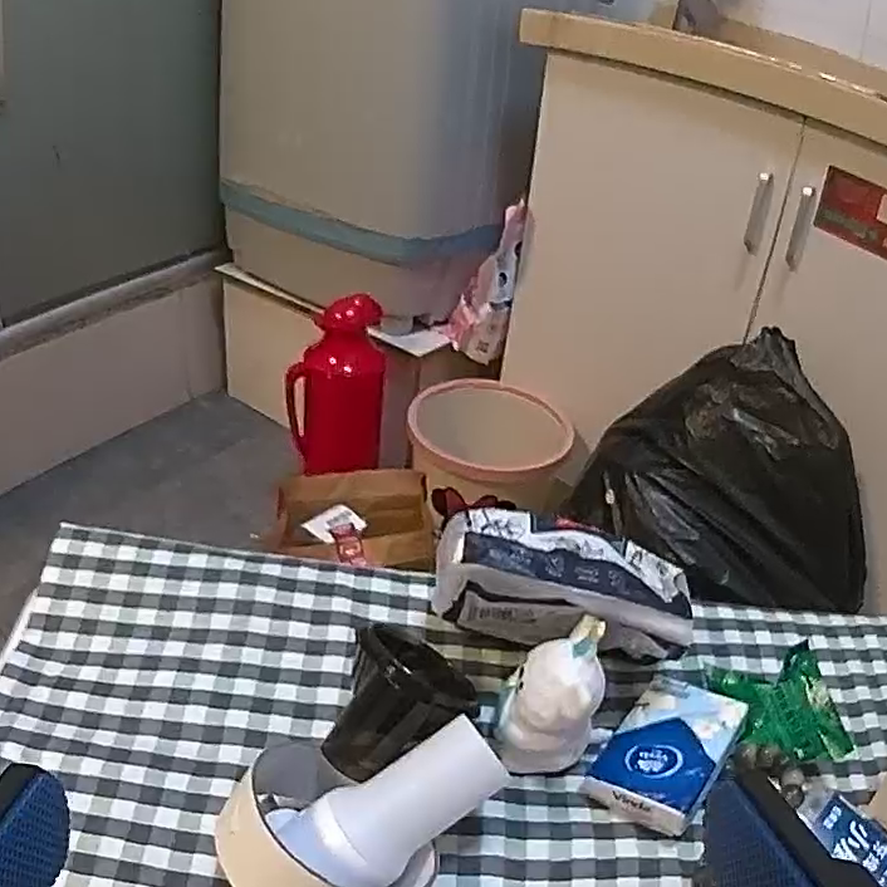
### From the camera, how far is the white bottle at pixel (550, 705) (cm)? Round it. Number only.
32

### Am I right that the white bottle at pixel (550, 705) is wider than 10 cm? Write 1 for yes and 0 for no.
0

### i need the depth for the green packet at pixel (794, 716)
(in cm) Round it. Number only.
34

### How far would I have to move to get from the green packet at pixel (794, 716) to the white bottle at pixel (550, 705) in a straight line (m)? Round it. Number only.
0.13

